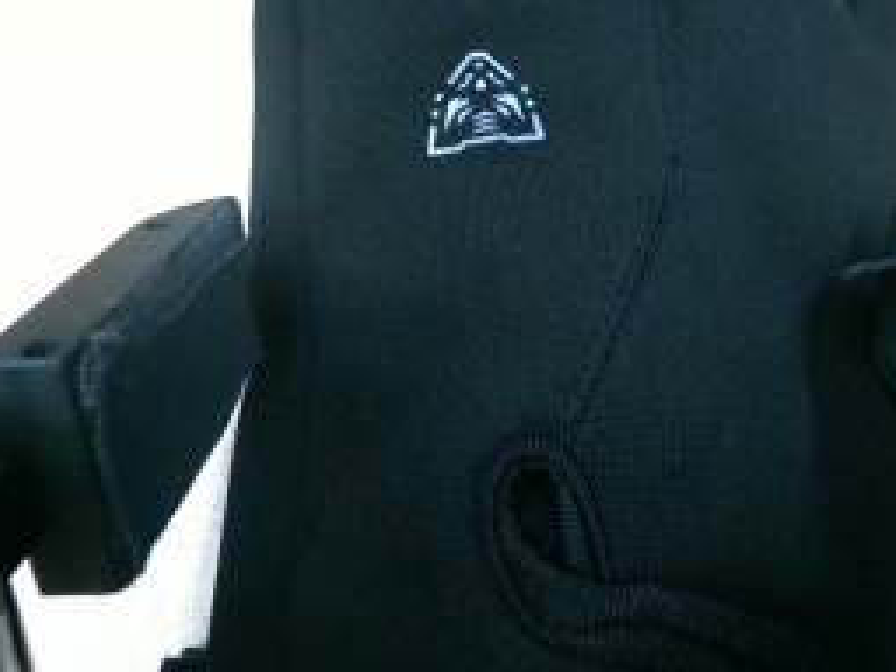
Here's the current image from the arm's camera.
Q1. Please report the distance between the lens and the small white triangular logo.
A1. 10.4 cm

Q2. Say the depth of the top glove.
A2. 10.0 cm

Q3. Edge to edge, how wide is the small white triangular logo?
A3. 1.3 cm

